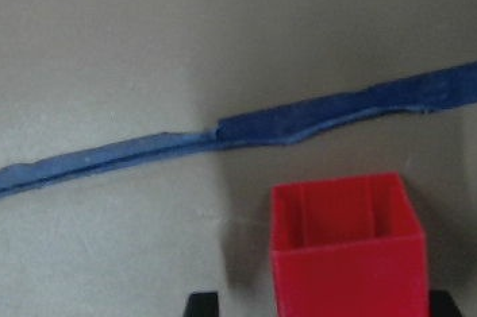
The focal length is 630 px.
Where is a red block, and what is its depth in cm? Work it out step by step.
Pixel: (318, 252)
Edge pixels: (277, 306), (427, 297)
Apparent size = sqrt((427 - 277)**2 + (306 - 297)**2) = 150 px
True size ~ 3.1 cm
Distance = focal length * true size / apparent size = 630 * 3.1 / 150 = 13.0 cm
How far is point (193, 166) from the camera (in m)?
0.157
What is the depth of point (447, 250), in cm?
16.2
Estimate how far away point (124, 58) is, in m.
0.150
